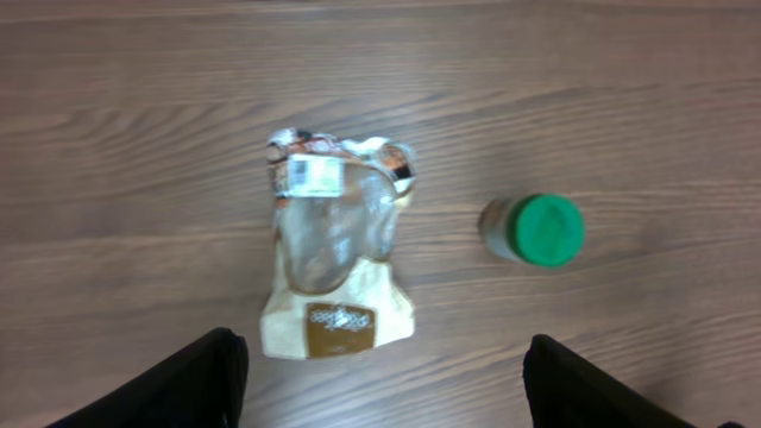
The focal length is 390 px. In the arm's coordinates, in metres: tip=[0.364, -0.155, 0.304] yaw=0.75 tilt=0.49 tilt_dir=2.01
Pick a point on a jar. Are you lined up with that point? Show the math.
Jar: pixel (529, 225)
Going straight down, the gripper lands at: (335, 251)
Gap right in the picture ≈ 0.170 m
Gap up in the picture ≈ 0.027 m
Picture right, in the arm's axes = (cos(yaw), sin(yaw)) = (cos(0.75), sin(0.75)) = (0.732, 0.682)
Picture up, in the arm's axes = (-sin(yaw), cos(yaw)) = (-0.682, 0.732)
Move = gap right * picture right + gap up * picture up = 0.170 * (0.732, 0.682) + 0.027 * (-0.682, 0.732) = (0.106, 0.136) m
New position = tip + move = (0.364, -0.155) + (0.106, 0.136) = (0.470, -0.019) m
Length of the move = sqrt(0.106^2 + 0.136^2) = 0.172 m
Lined up (within 0.02 m)? 0.172 >= 0.02, so no
